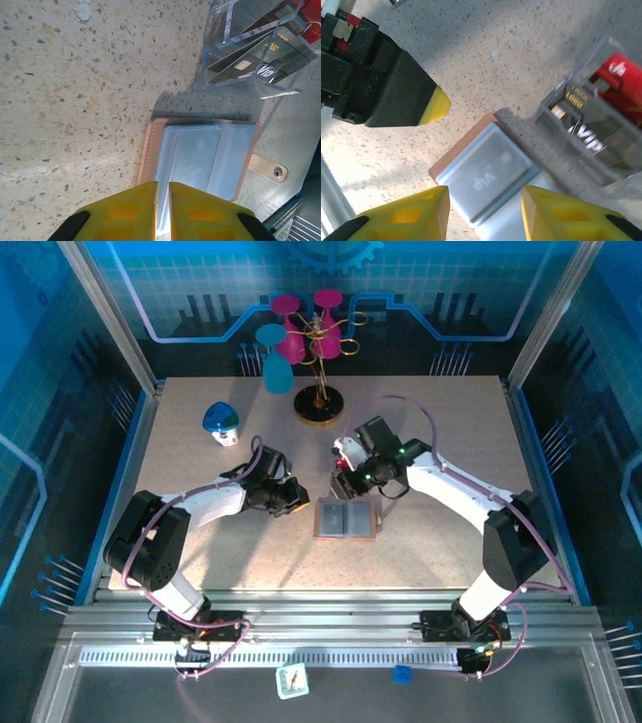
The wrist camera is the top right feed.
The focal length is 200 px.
remaining gripper advance to the red card at pixel <624, 75>: 0.08 m
the red card at pixel <624, 75> offset from gripper (L/R): 0.10 m right
